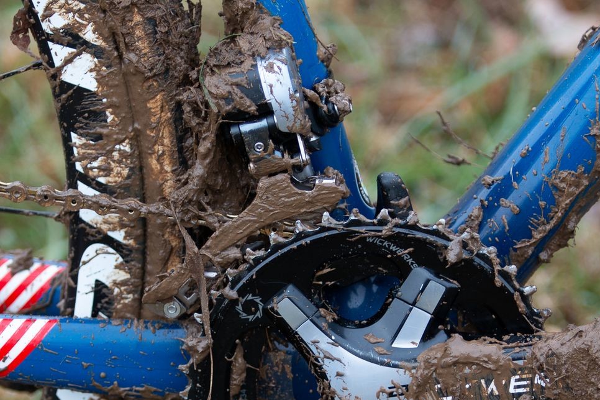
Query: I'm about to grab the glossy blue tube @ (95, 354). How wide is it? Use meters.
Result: Roughly 0.037 m.
